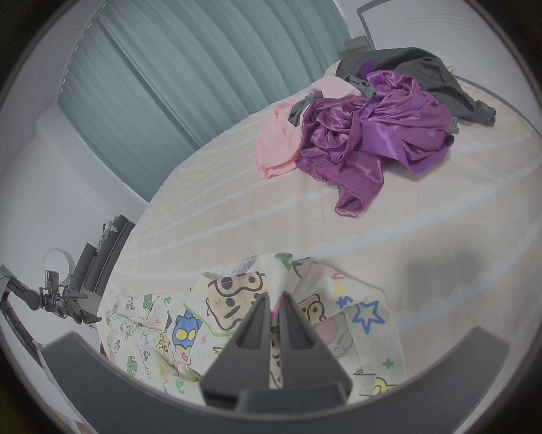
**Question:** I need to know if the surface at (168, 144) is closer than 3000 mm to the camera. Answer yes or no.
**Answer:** yes

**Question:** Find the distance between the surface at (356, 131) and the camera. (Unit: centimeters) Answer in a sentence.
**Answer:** Along the camera's viewing axis, the surface at (356, 131) is 14.2 cm out.

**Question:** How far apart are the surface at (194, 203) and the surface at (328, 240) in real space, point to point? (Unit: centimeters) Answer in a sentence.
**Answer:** The direct distance between the surface at (194, 203) and the surface at (328, 240) works out to 36.4 cm.

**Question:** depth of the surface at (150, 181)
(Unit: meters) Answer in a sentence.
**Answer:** The z-distance from the camera to the surface at (150, 181) is 1.676 m.

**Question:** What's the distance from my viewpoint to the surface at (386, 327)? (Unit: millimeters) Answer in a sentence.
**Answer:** In this image, the depth of the surface at (386, 327) is roughly 73 mm.

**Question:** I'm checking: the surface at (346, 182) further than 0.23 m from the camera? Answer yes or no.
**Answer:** no

